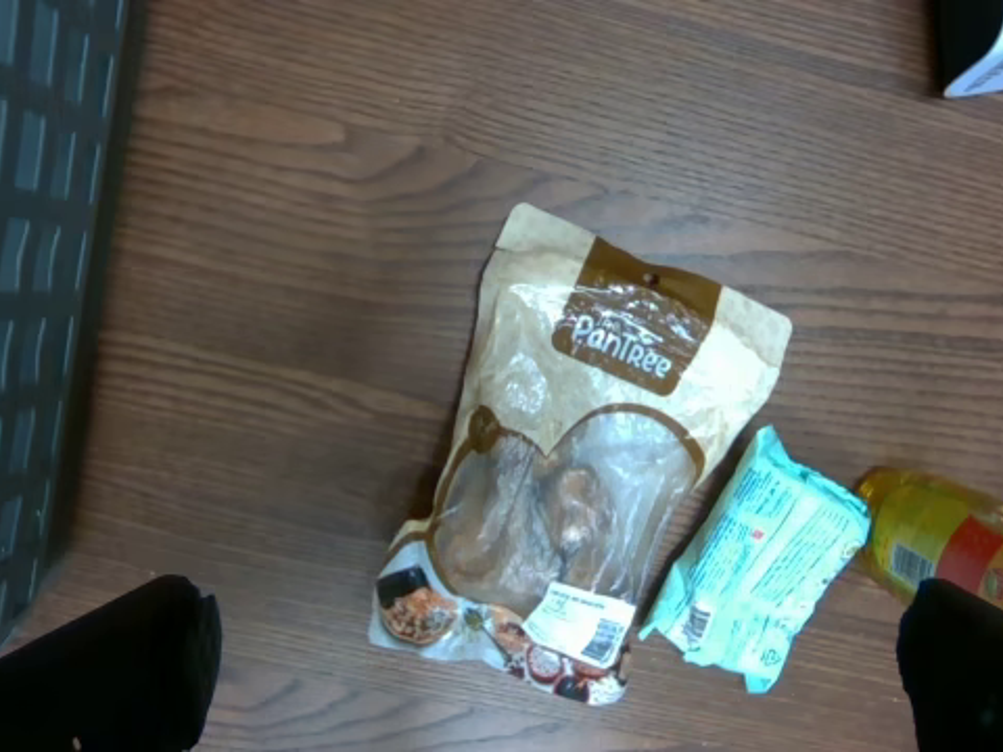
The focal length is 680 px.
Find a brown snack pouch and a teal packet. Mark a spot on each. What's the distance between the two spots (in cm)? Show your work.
Brown snack pouch: pixel (627, 354), depth ≈ 33.2 cm
Teal packet: pixel (780, 535), depth ≈ 33.6 cm
Gap in the image plane ≈ 11.8 cm
Depth gap = 33.6 - 33.2 = 0.4 cm
Distance = √(gap in the image plane² + depth gap²) = √(11.8² + 0.4²) = 11.8 cm
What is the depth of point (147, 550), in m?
0.34
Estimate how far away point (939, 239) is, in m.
0.36
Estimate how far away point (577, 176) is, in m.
0.34
